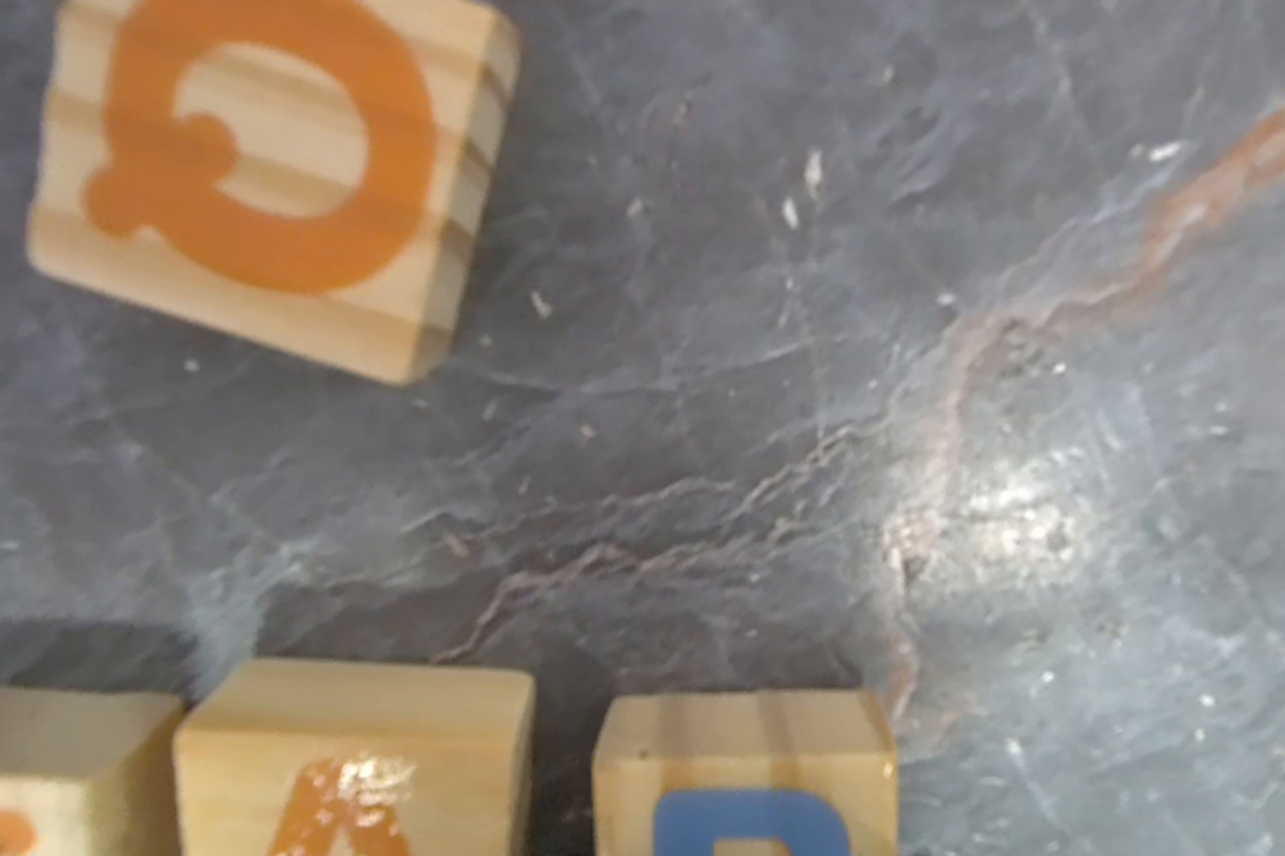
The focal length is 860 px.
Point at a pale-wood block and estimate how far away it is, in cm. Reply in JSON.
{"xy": [353, 772], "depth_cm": 7.9}
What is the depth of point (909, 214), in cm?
8.6
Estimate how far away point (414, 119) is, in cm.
6.7
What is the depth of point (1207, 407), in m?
0.093
